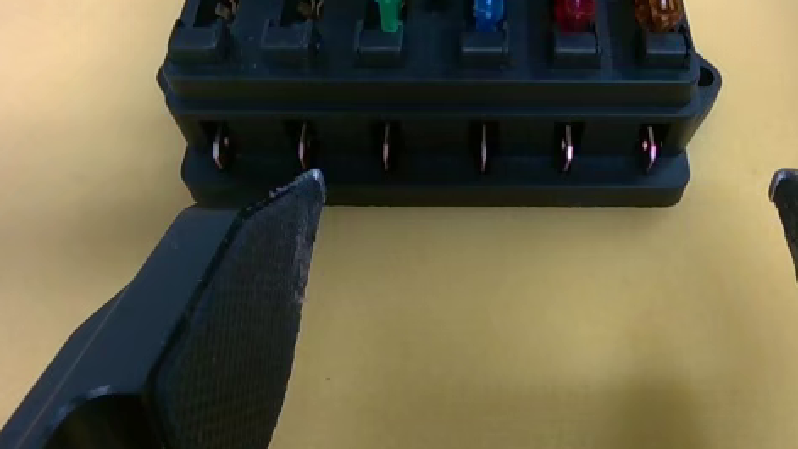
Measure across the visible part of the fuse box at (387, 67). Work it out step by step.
Real size ≈ 10.3 cm
Edges: (163, 67), (715, 69)
Size in pixels = √((715 − 163)² + (69 − 67)²) = 552 px
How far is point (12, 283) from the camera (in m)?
0.117
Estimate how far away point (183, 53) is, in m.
0.109
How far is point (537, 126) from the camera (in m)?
0.117
